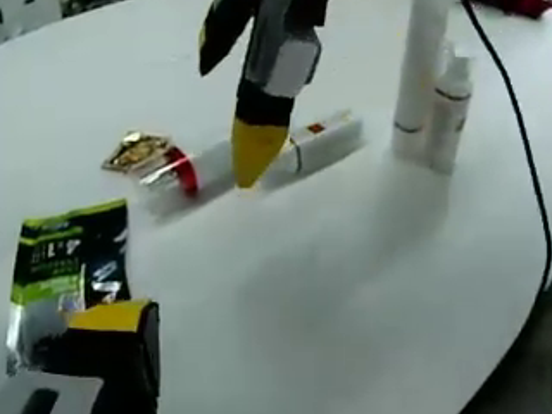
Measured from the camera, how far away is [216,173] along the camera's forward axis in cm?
32.1

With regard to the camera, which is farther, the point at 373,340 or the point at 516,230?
the point at 516,230

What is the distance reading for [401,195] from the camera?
0.31m

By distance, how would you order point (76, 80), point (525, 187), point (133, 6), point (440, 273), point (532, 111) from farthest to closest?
1. point (133, 6)
2. point (76, 80)
3. point (532, 111)
4. point (525, 187)
5. point (440, 273)

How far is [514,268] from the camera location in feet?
0.79

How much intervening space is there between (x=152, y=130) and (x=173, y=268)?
198 mm

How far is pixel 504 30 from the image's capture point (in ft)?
2.21

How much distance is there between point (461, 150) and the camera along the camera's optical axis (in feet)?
1.15

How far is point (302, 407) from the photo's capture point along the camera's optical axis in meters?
0.19

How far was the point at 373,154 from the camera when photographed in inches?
13.94

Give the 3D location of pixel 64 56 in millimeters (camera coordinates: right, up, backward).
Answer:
(-451, 274, -615)

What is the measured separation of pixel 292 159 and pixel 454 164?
164mm

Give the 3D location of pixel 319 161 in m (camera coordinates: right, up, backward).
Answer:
(0.042, 0.044, -0.346)

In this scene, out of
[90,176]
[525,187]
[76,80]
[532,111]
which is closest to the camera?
[525,187]

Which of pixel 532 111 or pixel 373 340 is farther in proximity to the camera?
pixel 532 111

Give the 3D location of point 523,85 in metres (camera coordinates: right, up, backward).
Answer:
(0.387, 0.182, -0.456)

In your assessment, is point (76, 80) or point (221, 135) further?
point (76, 80)

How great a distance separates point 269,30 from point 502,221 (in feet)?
0.82

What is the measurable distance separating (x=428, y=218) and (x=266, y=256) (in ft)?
0.45

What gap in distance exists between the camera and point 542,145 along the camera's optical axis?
345mm

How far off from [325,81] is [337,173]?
19.2 cm

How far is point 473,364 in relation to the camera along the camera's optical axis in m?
0.20

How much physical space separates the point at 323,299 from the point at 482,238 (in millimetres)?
141
